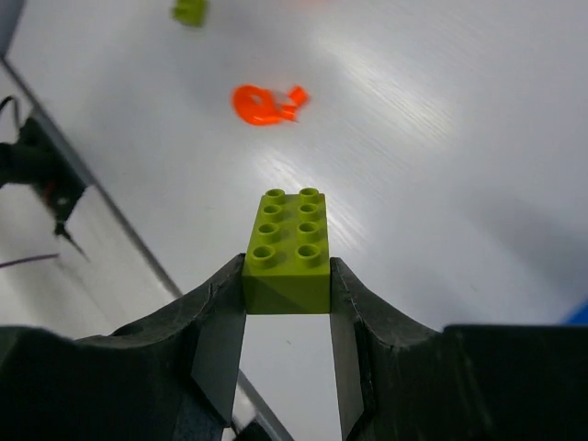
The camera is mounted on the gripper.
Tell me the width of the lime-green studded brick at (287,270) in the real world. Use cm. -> 3.1
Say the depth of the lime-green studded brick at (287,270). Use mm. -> 130
